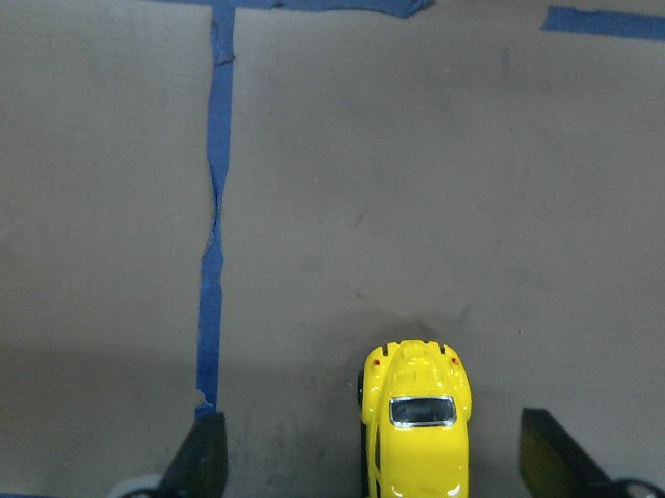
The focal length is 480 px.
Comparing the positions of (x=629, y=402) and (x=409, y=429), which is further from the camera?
(x=629, y=402)

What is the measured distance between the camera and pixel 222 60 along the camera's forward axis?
20.6cm

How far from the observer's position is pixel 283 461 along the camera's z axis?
22.7cm

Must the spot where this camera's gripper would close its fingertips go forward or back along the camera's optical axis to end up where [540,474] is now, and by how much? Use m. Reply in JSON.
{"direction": "back", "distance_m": 0.028}

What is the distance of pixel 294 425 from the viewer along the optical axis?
225 mm

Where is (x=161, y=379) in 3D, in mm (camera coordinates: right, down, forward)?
(-82, 62, 222)

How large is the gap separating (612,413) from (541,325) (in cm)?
5.5

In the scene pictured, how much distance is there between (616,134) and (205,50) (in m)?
0.182

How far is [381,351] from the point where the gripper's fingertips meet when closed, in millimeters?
51

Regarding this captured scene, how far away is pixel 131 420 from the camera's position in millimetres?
225

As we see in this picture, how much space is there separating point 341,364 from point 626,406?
0.441 feet

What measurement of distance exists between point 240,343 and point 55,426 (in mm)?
98

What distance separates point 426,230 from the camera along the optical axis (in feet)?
0.702

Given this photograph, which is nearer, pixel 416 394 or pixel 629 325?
pixel 416 394

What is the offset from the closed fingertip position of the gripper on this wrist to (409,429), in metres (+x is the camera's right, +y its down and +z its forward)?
(0.017, 0.011, 0.027)

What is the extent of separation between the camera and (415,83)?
207 mm

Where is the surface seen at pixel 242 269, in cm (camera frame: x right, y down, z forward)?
(-4.3, 1.1, 21.6)

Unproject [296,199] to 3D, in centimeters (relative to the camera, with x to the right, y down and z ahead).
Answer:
(-1.9, -2.0, 21.3)

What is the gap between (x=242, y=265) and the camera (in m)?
0.216

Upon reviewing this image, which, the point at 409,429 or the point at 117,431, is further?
the point at 117,431

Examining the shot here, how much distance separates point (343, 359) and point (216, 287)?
67 mm

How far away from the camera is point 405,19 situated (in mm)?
204

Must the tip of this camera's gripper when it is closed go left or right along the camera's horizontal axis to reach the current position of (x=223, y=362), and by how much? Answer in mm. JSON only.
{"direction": "left", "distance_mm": 64}

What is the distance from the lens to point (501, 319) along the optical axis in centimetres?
21.9

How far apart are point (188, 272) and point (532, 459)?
15.5 cm
